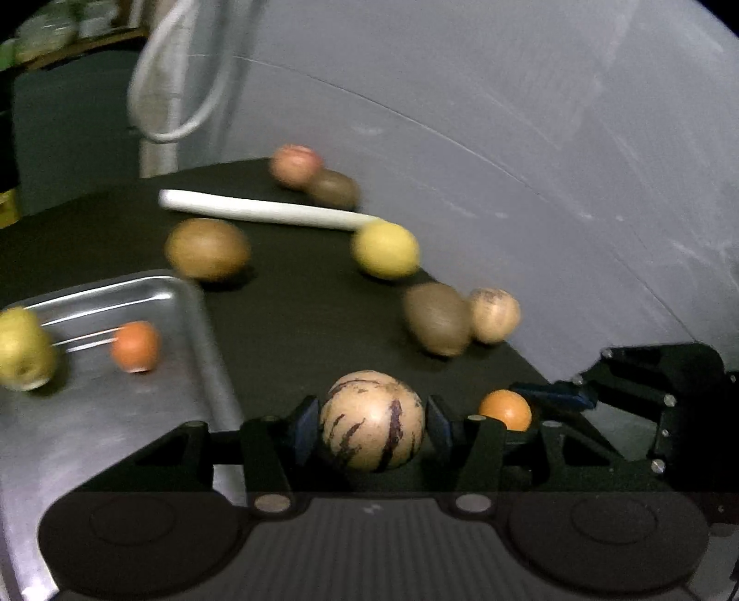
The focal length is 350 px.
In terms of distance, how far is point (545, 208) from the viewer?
27.1cm

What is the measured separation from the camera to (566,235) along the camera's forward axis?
26.7 centimetres

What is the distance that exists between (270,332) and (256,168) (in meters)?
0.301

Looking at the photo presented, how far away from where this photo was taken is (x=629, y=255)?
232 millimetres

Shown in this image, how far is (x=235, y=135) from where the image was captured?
55.3 cm

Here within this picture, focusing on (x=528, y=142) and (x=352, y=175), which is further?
(x=352, y=175)

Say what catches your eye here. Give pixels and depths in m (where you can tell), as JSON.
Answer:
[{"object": "grey wall", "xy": [508, 115], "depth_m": 0.256}, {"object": "pinkish fruit", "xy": [295, 165], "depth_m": 0.391}, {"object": "yellow lemon", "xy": [385, 249], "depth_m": 0.312}, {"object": "matte black mat", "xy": [300, 315], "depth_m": 0.282}, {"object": "fuzzy brown oval kiwi", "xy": [208, 249], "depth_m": 0.242}, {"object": "lumpy yellow-green apple", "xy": [25, 348]}]

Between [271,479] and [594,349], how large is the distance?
1.048ft

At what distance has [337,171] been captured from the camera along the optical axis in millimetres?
422

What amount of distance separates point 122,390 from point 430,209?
33.2cm

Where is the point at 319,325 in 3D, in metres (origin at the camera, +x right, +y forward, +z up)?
(-0.044, 0.281, -0.004)

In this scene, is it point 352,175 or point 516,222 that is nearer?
point 516,222

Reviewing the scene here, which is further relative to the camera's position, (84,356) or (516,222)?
(516,222)

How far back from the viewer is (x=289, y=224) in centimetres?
36.2

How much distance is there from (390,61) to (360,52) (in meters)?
0.050

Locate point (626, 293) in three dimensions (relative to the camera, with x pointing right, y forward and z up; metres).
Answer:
(0.224, 0.245, 0.023)

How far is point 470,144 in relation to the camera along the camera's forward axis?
0.962 ft

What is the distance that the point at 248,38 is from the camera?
0.426m
